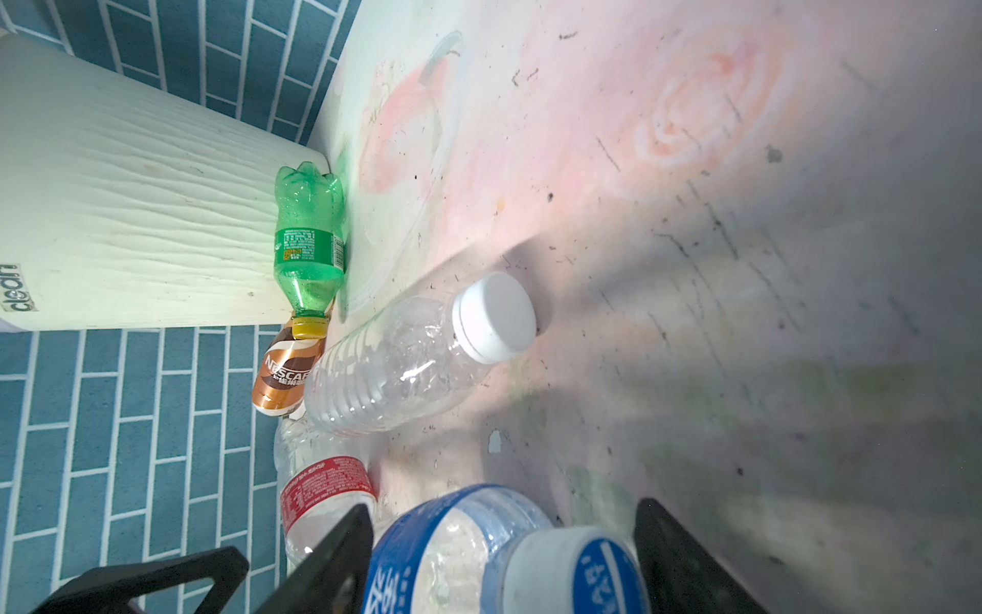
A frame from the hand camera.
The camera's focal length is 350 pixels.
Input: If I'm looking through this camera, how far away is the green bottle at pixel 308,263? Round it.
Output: Looks like 0.32 metres.
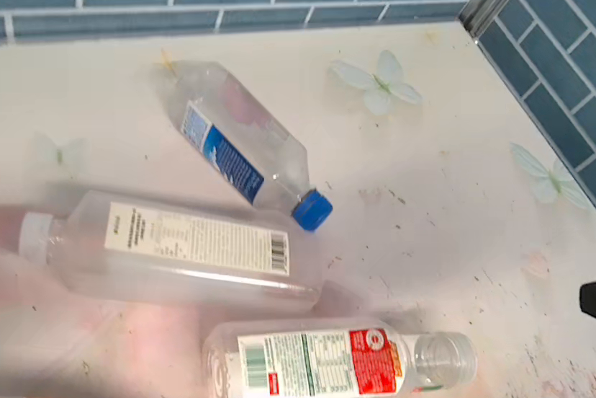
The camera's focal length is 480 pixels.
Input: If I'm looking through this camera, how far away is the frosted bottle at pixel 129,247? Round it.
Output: Looks like 0.31 metres.
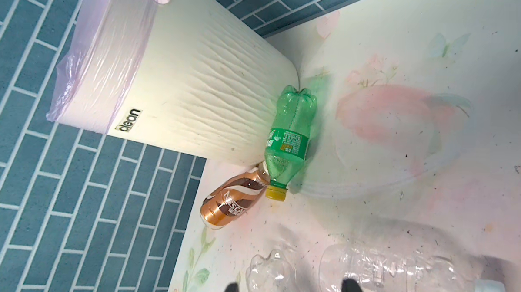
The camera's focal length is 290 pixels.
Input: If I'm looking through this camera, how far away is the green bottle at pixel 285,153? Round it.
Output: Looks like 0.42 metres.
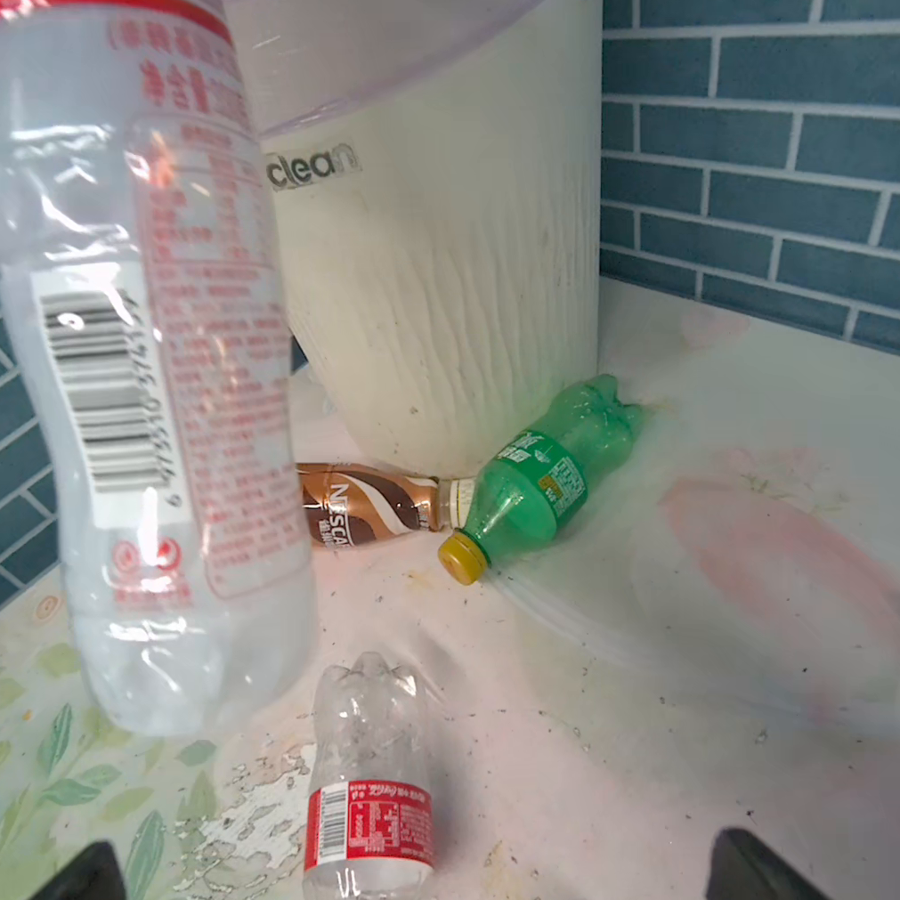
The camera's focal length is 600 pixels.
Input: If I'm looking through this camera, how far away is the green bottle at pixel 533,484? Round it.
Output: Looks like 0.37 metres.
